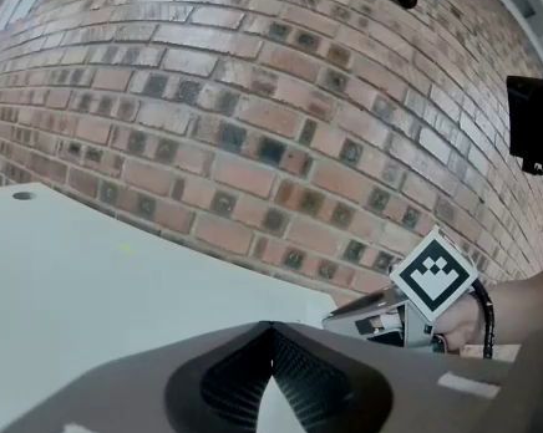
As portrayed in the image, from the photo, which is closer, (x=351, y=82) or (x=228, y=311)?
(x=228, y=311)

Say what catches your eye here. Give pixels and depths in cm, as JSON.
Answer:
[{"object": "brick wall", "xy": [244, 97], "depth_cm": 31.2}]

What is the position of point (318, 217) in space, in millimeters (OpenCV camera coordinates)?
(91, 1, 359)

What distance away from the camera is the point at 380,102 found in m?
0.322

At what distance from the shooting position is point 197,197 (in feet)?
1.116

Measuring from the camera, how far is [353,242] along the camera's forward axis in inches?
14.61

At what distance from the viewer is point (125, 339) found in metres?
0.126

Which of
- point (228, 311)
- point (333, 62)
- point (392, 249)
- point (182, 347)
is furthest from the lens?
point (392, 249)

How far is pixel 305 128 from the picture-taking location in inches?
12.88

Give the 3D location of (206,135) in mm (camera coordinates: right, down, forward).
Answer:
(-118, -151, 321)

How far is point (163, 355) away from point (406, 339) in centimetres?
21.1

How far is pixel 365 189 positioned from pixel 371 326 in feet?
0.853

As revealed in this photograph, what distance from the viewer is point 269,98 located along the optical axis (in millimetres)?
314

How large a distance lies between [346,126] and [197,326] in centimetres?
40.2

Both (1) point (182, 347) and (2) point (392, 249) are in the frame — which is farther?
(2) point (392, 249)

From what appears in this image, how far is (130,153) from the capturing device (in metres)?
0.315

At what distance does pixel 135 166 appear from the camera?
320 mm

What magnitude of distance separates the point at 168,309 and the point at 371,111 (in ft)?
1.547
